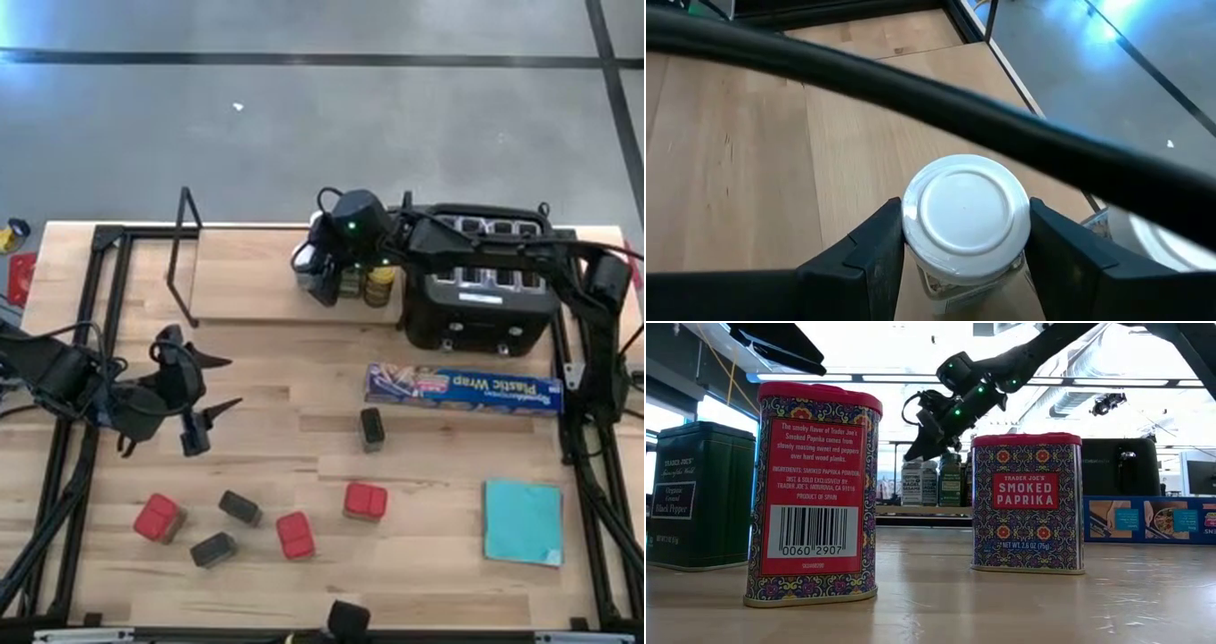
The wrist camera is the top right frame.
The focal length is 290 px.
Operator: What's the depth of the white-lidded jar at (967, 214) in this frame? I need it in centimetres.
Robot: roughly 9.2 cm
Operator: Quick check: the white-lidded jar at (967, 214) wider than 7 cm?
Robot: nope
